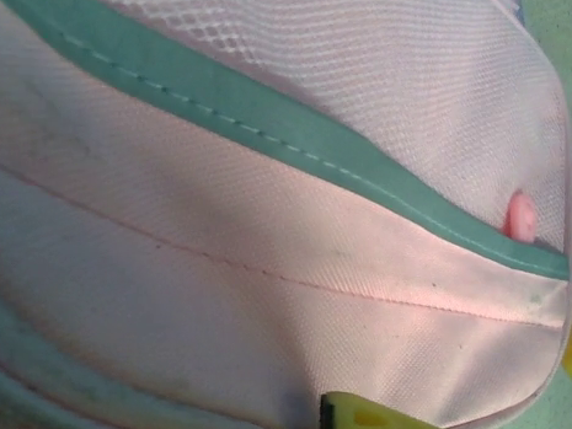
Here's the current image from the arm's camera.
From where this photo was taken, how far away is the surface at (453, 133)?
Roughly 16.1 cm from the viewpoint.
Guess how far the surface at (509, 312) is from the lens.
The camera is 16.0 cm from the surface at (509, 312).
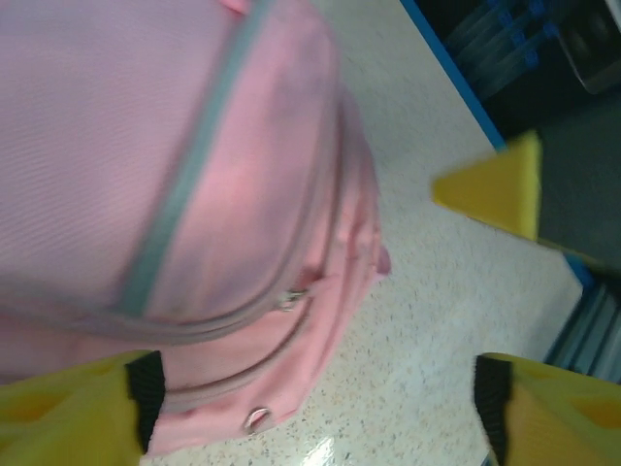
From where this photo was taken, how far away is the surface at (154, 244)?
Roughly 13.4 cm from the viewpoint.
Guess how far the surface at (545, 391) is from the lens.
The camera is 6.9 cm from the surface at (545, 391).
